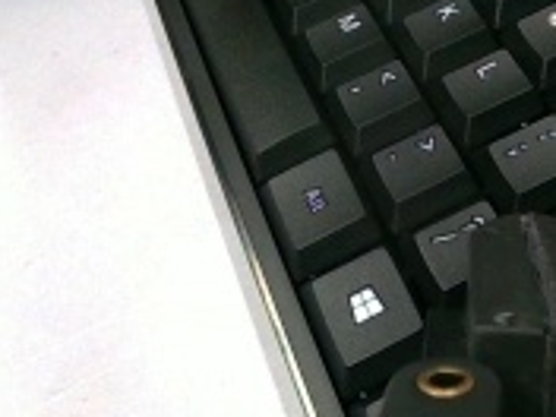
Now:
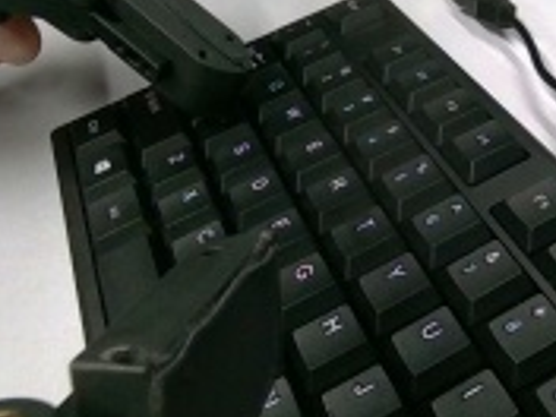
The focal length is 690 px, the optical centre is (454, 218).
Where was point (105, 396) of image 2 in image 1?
on the gripper
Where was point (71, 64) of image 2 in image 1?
out of view
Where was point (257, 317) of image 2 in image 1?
on the gripper
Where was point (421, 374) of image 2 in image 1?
out of view
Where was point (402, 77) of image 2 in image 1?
out of view
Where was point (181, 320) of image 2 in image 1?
on the gripper
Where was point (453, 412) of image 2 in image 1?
out of view
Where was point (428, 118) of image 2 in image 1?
out of view
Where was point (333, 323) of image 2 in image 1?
out of view
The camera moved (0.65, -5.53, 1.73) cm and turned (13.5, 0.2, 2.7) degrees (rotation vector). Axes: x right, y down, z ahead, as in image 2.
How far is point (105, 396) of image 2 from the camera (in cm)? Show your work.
Match in image 1: it moves with the camera, so can't triangulate
Depth ≈ 5.8 cm
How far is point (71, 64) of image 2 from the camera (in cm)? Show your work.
Match in image 1: out of view, so can't triangulate
Depth ≈ 29.1 cm
